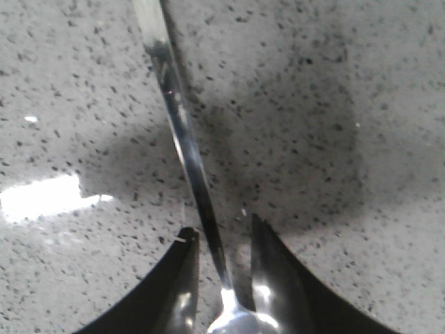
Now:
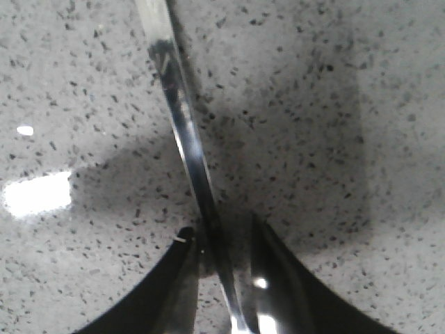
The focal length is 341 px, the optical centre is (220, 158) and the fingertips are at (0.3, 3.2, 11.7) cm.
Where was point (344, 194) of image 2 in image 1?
[325, 178]
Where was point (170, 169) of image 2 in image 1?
[165, 155]
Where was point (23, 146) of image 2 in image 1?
[30, 134]
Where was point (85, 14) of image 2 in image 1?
[87, 12]
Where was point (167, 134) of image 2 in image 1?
[162, 123]
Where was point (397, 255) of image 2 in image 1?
[375, 235]
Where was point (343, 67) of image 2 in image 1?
[321, 61]
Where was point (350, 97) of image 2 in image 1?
[328, 88]
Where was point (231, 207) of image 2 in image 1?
[222, 191]
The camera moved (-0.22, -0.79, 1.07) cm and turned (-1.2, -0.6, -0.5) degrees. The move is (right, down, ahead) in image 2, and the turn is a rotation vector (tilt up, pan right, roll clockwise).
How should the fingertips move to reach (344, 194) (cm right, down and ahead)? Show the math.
In image 1: (325, 178)
Lens distortion: small
Without the rotation = (325, 178) rotated by (1.2, 0.6, 0.5) degrees = (329, 172)
Disparity in y = 172 - 194 = -22 px
Pixels from centre = 172 - 158 = 14 px
Depth = (focal length × move down - pixels from centre × move ahead) / disparity = (341 × (-0.79) - 14 × 1.07) / (-22) = (-269.39 - 14.98) / (-22) = -284.37 / (-22) = 12.9 cm
Right of the camera = (x - centre x) × depth / focal length = (344 - 220) × 12.9 / 341 = 4.7 cm
Down from the camera = (y - centre y) × depth / focal length = (194 - 158) × 12.9 / 341 = 1.4 cm
Offset = (right, down, depth) - fingertips = (4.7, 1.4, 12.9) - (0.3, 3.2, 11.7) = (4.4, -1.8, 1.2) cm
Is that point where the fingertips would close? no
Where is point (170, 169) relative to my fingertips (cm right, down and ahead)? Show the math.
In image 1: (165, 155)
Lens distortion: small
Without the rotation = (165, 155) rotated by (1.2, 0.6, 0.5) degrees = (169, 147)
Disparity in y = 147 - 169 = -22 px
Pixels from centre = 147 - 158 = -11 px
Depth = (focal length × move down - pixels from centre × move ahead) / disparity = (341 × (-0.79) - (-11) × 1.07) / (-22) = (-269.39 - (-11.77)) / (-22) = -257.62 / (-22) = 11.7 cm
Right of the camera = (x - centre x) × depth / focal length = (170 - 220) × 11.7 / 341 = -1.7 cm
Down from the camera = (y - centre y) × depth / focal length = (169 - 158) × 11.7 / 341 = 0.4 cm
Offset = (right, down, depth) - fingertips = (-1.7, 0.4, 11.7) - (0.3, 3.2, 11.7) = (-2.0, -2.8, 0.0) cm
Is that point where the fingertips would close? no
